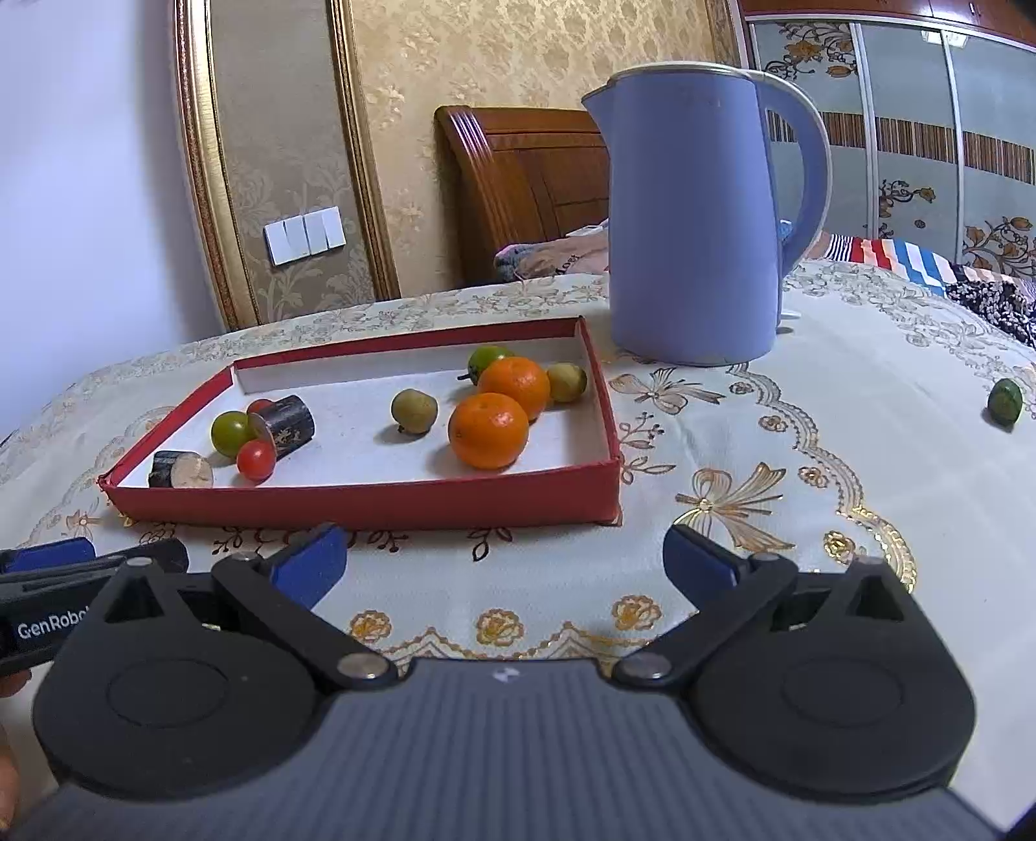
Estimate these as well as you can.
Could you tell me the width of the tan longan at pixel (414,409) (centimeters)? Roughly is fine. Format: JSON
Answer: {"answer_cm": 3}
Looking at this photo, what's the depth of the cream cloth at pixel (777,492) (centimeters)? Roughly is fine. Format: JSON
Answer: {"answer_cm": 21}
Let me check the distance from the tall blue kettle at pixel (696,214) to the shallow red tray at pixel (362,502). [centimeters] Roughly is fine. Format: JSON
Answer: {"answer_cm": 29}
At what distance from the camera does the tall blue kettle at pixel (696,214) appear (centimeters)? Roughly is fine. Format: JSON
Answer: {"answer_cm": 31}
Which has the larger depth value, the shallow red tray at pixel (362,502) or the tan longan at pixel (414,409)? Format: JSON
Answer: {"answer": "tan longan"}
